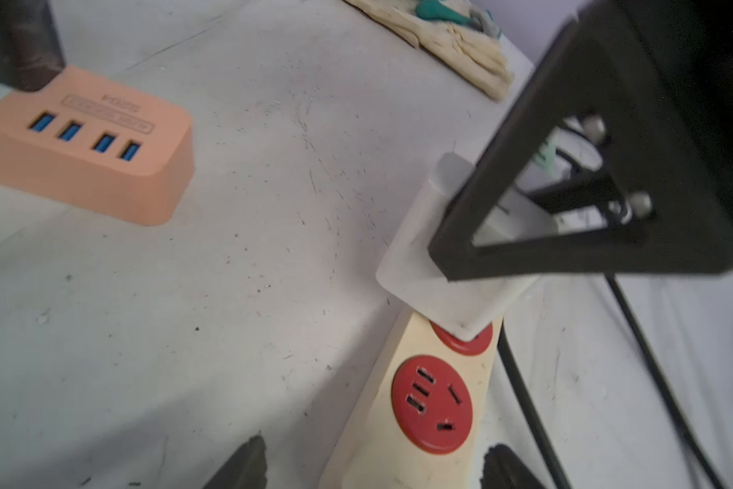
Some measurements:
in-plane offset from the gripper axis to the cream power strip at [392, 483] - 0.5 centimeters to the right and 2.9 centimeters down
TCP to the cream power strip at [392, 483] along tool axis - 1.4 centimeters
